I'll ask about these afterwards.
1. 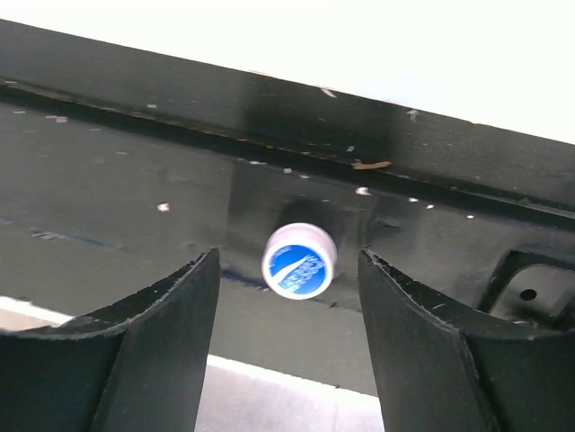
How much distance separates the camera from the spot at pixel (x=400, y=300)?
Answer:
About 9.3 cm.
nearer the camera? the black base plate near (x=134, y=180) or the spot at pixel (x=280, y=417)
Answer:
The black base plate near (x=134, y=180).
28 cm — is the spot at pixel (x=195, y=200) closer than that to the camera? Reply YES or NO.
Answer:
YES.
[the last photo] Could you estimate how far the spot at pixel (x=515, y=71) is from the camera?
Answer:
About 11.8 cm.
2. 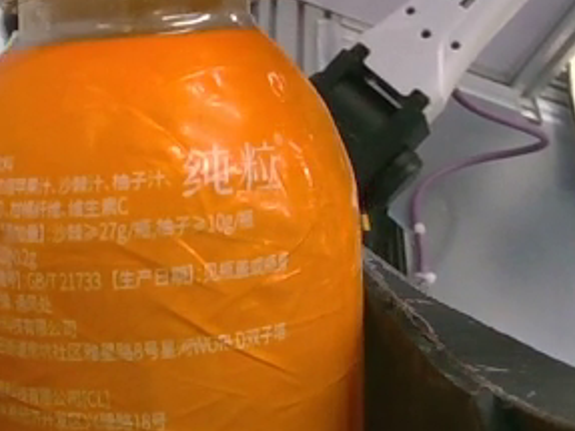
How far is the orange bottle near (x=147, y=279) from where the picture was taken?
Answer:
About 9.4 cm.
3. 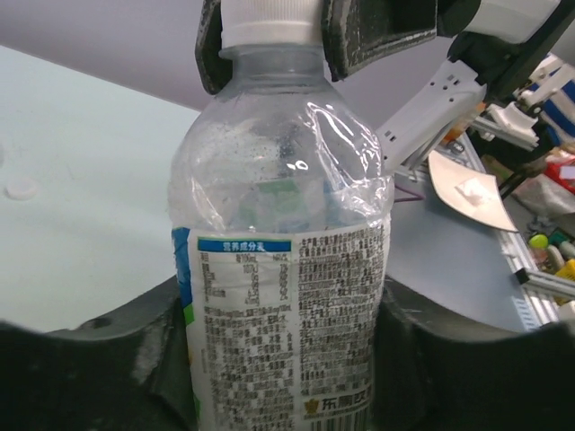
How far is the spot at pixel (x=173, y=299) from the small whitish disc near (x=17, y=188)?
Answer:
About 49.0 cm.
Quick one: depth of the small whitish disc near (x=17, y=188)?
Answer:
About 45.6 cm.
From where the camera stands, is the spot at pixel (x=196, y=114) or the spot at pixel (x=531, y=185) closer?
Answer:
The spot at pixel (x=196, y=114).
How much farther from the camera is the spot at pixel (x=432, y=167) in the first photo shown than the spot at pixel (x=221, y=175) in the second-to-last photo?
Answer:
4.1 cm.
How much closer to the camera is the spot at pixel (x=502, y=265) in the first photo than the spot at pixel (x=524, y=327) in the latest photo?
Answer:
50.1 cm.
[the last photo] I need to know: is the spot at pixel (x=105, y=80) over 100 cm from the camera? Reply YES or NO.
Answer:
NO.
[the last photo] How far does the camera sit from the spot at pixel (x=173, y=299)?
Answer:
About 9.5 cm.
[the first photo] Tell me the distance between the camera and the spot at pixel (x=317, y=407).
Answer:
About 21.7 cm.
